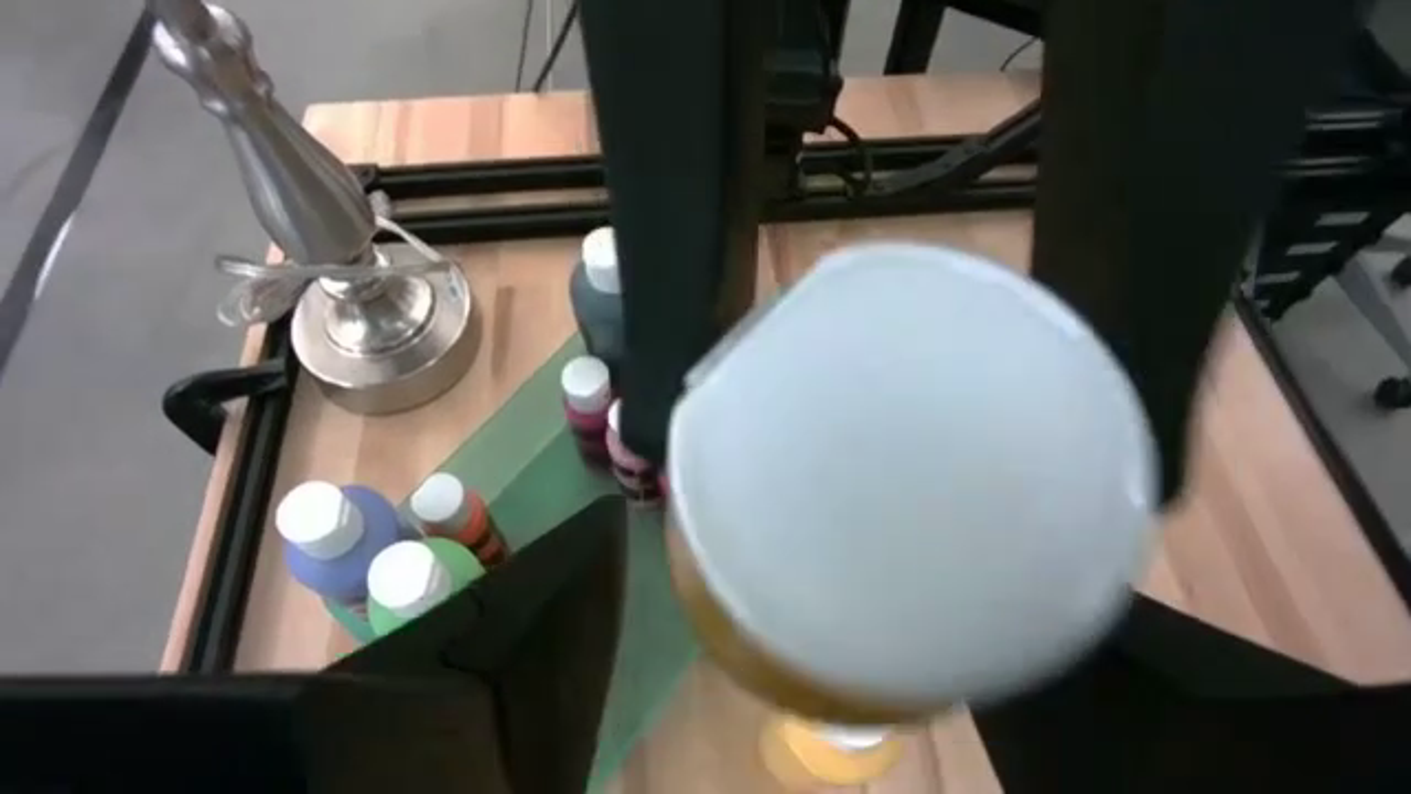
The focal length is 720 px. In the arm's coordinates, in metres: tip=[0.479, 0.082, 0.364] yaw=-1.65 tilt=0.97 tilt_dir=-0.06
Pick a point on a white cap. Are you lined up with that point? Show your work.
White cap: pixel (316, 514)
Spot straight below the gripper: (777, 528)
Offset right in the image ≈ -0.178 m
Offset up in the image ≈ 0.084 m
Image right, in the arm's axes = (cos(yaw), sin(yaw)) = (cos(-1.65), sin(-1.65)) = (-0.079, -0.997)
Image up, in the arm's axes = (-sin(yaw), cos(yaw)) = (0.997, -0.079)
Move = offset right × image right + offset up × image up = -0.178 × (-0.079, -0.997) + 0.084 × (0.997, -0.079) = (0.098, 0.171) m
Target = tip + move = (0.479, 0.082) + (0.098, 0.171) = (0.577, 0.253) m
Length of the move = √(0.098² + 0.171²) = 0.197 m
Lined up (within 0.02 m)? 0.197 ≥ 0.02, so no
